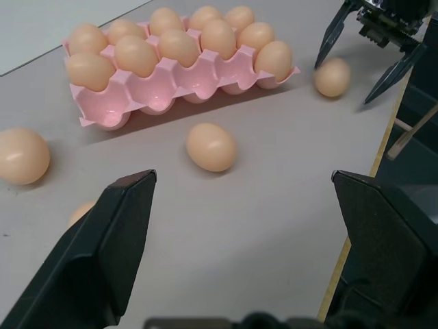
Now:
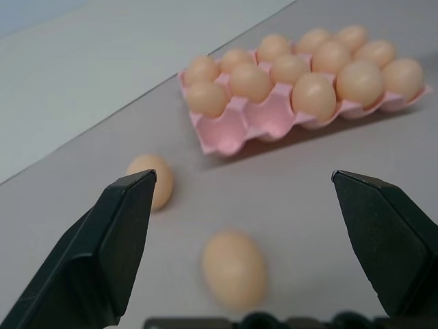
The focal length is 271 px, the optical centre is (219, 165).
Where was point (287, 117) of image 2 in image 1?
[171, 91]
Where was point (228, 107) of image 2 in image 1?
[111, 80]
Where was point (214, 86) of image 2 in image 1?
[99, 58]
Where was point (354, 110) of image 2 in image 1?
[231, 86]
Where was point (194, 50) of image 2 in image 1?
[89, 17]
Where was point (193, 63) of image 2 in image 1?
[77, 31]
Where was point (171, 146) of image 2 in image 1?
[54, 120]
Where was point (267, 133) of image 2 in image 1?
[148, 106]
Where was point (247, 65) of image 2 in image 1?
[132, 37]
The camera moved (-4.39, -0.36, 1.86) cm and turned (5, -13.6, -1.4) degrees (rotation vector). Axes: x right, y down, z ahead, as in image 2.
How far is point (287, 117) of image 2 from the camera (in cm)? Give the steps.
Match in image 1: (171, 91)
Lens distortion: small
With the camera's turn undone = (171, 91) rotated by (-5, 13.6, 1.4) degrees = (238, 116)
Disparity in x = 238 - 287 = -49 px
Pixels from centre = 238 - 219 = 19 px
Depth = (focal length * move right - pixels from centre * move ahead) / disparity = (271 * (-4.39) - 19 * 1.86) / (-49) = (-1189.69 - 35.34) / (-49) = -1225.03 / (-49) = 25.0 cm
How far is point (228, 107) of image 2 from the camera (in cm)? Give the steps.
Match in image 1: (111, 80)
Lens distortion: small
With the camera's turn undone = (111, 80) rotated by (-5, 13.6, 1.4) degrees = (183, 108)
Disparity in x = 183 - 228 = -45 px
Pixels from centre = 183 - 219 = -36 px
Depth = (focal length * move right - pixels from centre * move ahead) / disparity = (271 * (-4.39) - (-36) * 1.86) / (-45) = (-1189.69 - (-66.96)) / (-45) = -1122.73 / (-45) = 24.9 cm
